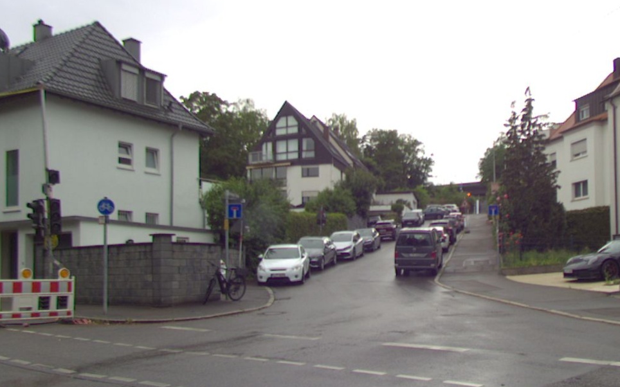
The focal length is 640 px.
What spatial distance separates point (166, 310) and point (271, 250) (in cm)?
925

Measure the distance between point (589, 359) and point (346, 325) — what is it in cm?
591

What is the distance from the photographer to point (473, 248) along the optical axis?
39.5 m

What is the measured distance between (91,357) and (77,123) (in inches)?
726

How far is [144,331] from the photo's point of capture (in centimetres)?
1384

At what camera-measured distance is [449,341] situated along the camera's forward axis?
10138mm

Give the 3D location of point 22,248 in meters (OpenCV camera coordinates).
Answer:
(-10.39, 2.01, 24.62)

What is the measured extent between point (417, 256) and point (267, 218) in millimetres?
6556

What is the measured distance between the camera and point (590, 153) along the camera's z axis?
42.6 metres

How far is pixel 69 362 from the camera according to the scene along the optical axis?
10.1 metres

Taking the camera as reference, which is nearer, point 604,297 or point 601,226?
point 604,297

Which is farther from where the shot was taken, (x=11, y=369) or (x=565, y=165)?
(x=565, y=165)

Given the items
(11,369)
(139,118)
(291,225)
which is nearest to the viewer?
(11,369)

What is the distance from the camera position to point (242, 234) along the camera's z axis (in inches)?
989

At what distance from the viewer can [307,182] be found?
2736 inches

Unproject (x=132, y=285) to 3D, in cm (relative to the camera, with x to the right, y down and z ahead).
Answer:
(-488, 254, 1840)

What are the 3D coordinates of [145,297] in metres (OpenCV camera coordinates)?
(-4.48, 2.82, 18.08)

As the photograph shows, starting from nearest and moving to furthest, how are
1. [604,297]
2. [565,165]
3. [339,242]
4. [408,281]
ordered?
1. [604,297]
2. [408,281]
3. [339,242]
4. [565,165]

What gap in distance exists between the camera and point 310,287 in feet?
79.0

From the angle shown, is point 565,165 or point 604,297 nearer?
point 604,297

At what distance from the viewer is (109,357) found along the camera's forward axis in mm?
10331

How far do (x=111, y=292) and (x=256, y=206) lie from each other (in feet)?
34.3

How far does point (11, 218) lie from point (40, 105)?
4485 millimetres
